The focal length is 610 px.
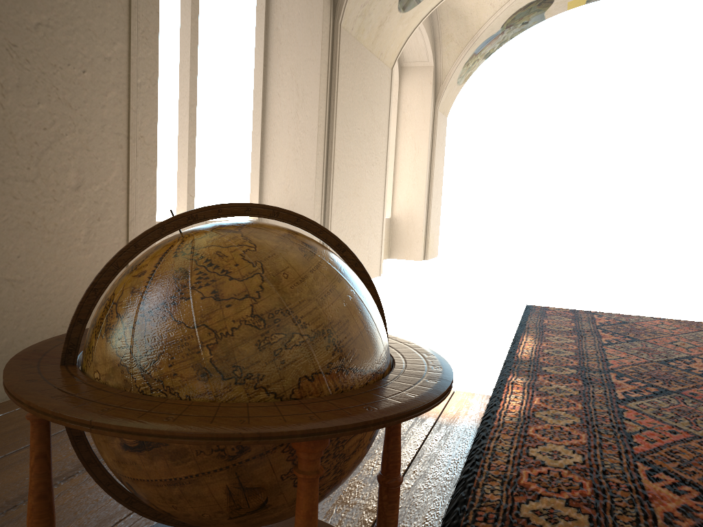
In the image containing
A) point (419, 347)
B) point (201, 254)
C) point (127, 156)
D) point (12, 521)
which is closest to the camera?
point (201, 254)

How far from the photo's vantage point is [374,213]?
12.0 metres

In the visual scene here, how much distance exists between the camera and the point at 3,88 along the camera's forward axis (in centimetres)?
392

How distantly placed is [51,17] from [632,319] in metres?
8.00

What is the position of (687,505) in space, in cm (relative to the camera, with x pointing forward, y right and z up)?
(310, 171, -117)

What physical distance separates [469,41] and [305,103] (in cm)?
829

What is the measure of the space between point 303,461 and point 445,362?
0.68 m

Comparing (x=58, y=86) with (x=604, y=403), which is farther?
(x=604, y=403)

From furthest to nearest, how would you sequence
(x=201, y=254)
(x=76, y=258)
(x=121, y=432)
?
(x=76, y=258)
(x=201, y=254)
(x=121, y=432)

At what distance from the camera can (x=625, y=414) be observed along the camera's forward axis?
449 centimetres

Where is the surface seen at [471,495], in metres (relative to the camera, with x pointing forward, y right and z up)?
(3.09, 0.61, -1.11)

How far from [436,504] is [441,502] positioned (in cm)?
3

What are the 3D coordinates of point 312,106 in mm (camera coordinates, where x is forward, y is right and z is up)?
(9118, -591, 2542)

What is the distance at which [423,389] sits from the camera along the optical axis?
1592 mm

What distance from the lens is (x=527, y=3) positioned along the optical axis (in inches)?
603

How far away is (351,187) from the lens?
414 inches

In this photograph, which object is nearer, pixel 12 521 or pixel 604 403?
pixel 12 521

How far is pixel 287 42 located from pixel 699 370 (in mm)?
6996

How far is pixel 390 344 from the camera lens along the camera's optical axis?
2.09 meters

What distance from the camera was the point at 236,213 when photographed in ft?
5.87

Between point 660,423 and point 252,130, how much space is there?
708cm

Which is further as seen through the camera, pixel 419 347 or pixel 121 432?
pixel 419 347

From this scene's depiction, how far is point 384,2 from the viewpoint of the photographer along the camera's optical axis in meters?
10.4
